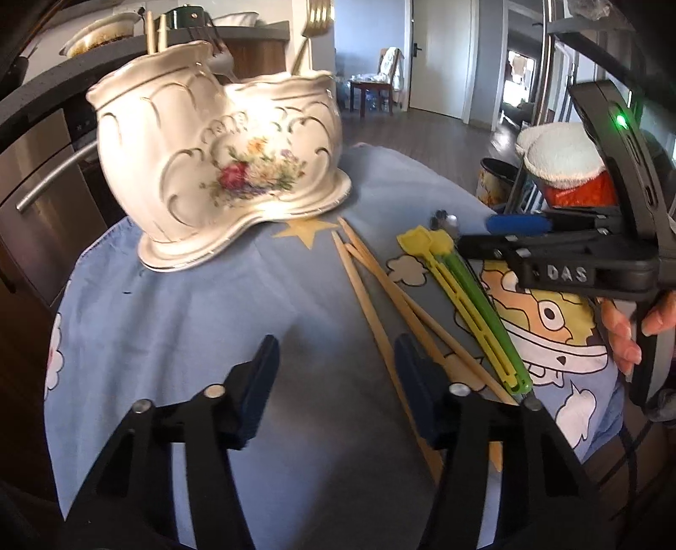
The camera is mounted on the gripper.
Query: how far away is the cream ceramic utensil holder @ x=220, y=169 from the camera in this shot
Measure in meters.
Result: 0.134 meters
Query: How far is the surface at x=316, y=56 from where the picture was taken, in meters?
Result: 0.745 meters
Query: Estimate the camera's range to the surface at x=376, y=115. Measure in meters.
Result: 2.598 meters
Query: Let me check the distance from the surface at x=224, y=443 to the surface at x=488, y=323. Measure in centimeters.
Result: 14.7 centimeters
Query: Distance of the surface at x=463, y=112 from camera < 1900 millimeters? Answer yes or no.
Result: No
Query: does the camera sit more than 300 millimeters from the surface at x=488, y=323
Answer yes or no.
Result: No
